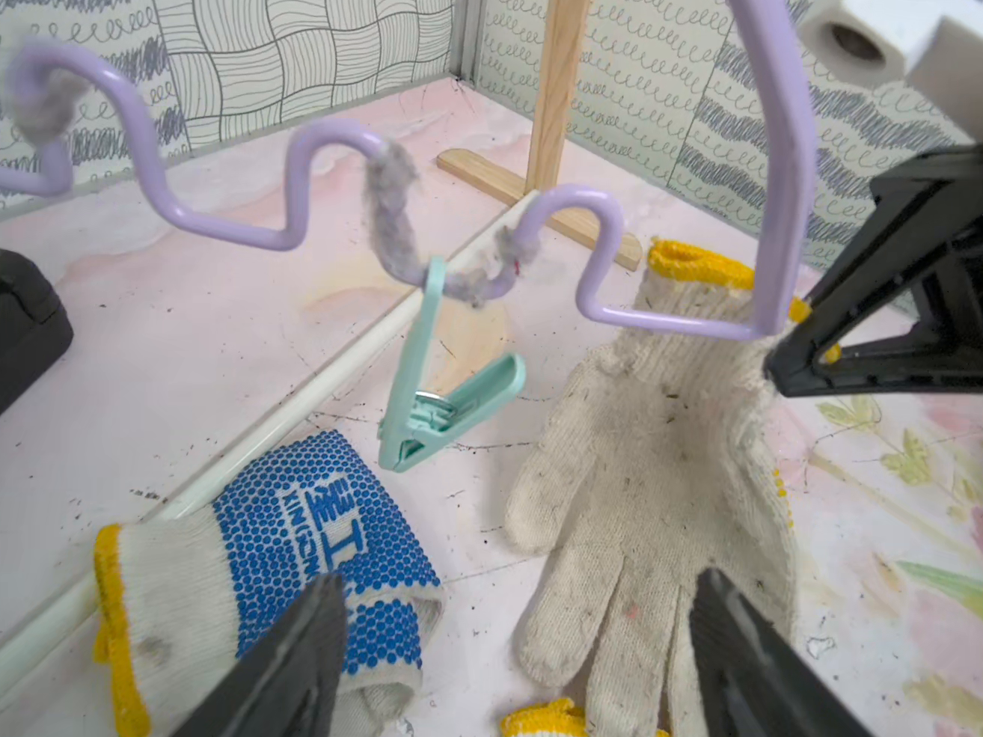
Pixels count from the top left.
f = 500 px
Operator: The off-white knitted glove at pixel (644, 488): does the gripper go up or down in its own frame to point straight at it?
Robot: Down.
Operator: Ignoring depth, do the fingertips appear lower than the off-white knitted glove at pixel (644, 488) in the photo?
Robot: Yes.
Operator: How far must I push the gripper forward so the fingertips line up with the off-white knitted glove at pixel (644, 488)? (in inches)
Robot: About 4.9 in.
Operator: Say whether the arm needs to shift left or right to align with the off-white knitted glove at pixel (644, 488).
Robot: Right!
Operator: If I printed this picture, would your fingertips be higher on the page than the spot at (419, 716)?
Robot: Yes.
